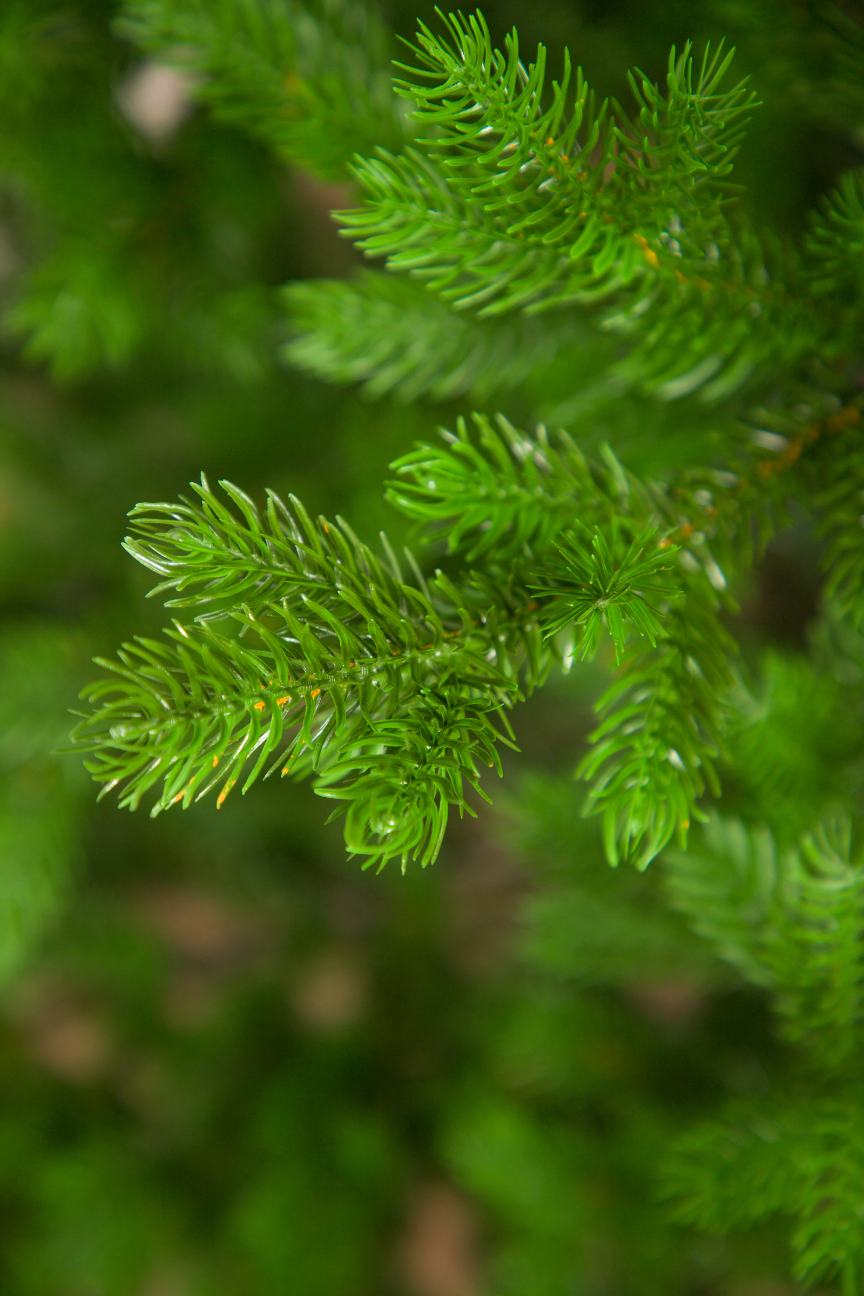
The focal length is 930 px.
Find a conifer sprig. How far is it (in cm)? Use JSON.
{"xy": [575, 217], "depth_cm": 22.9}
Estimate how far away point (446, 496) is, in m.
0.238
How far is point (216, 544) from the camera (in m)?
0.220
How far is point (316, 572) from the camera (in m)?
0.234
